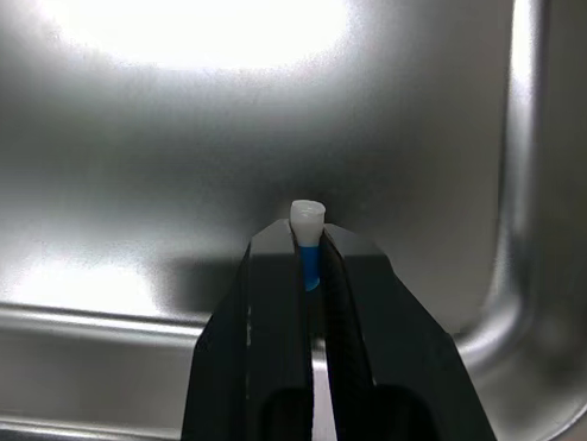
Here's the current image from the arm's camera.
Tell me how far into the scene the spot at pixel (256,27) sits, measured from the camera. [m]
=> Roughly 0.118 metres from the viewpoint.
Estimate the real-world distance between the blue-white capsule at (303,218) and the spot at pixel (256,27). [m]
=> It comes to 0.053 metres.
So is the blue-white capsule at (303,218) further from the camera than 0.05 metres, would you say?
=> Yes
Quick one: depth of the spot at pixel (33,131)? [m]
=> It's roughly 0.116 metres from the lens.
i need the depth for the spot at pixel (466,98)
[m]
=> 0.123 metres.
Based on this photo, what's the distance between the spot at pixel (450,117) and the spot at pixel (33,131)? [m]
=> Close to 0.109 metres.
